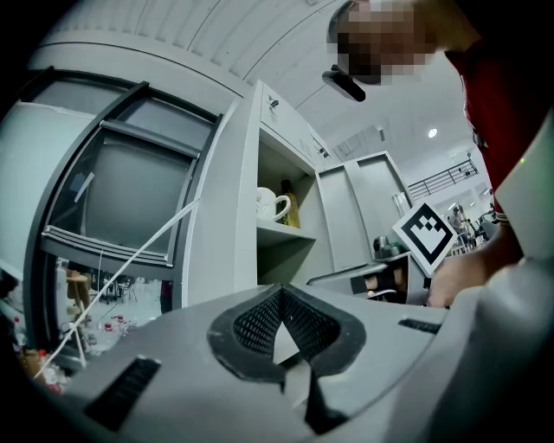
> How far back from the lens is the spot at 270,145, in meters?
Roughly 0.324 m from the viewpoint.
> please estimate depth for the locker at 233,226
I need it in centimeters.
Roughly 16.6 cm.
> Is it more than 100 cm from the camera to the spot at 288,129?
No
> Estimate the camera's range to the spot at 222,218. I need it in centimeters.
About 20.9 cm from the camera.
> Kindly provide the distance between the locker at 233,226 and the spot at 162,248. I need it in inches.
Somewhere around 29.8 in.
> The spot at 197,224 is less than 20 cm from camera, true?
No
